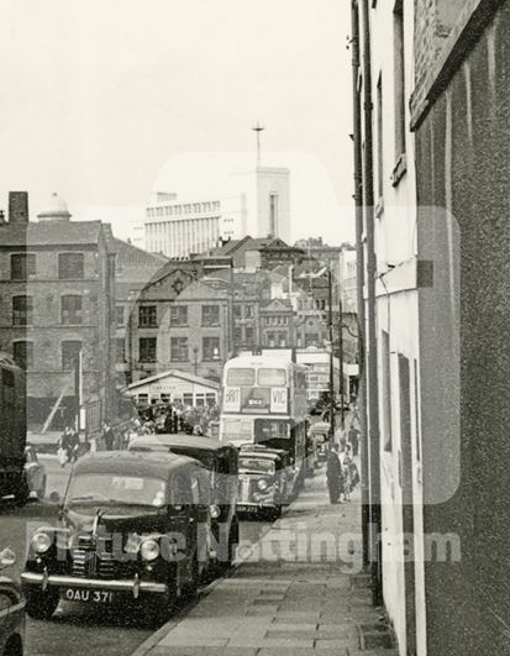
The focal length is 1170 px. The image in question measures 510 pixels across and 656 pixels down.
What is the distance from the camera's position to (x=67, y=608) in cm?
1359

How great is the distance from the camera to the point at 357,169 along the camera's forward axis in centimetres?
1744

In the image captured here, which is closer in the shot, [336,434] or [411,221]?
[411,221]

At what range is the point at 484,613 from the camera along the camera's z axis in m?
4.96

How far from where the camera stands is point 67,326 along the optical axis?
190ft

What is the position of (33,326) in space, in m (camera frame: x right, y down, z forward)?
(-11.16, -0.06, 58.92)

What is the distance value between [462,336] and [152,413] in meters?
42.9

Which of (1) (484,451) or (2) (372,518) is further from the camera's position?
(2) (372,518)

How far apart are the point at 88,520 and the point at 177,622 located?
146 centimetres

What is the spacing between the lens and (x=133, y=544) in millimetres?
12361

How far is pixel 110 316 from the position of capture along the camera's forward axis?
5769cm

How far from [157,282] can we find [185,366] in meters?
5.05

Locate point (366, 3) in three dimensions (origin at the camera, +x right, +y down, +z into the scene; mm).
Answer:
(1504, -4393, 15984)

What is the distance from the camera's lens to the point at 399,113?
10.1 m

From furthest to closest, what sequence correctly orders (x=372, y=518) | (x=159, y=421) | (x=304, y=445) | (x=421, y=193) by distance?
(x=159, y=421)
(x=304, y=445)
(x=372, y=518)
(x=421, y=193)

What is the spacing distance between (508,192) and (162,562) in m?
8.83

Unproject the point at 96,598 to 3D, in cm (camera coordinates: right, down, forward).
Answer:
(-165, 283, 1214)

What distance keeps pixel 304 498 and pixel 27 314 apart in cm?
3136

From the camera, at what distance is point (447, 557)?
20.5 feet

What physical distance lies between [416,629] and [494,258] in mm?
4579

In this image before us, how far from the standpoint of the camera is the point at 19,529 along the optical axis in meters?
20.5

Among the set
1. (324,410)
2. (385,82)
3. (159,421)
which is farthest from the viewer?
(324,410)

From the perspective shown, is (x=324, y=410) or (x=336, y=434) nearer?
(x=336, y=434)
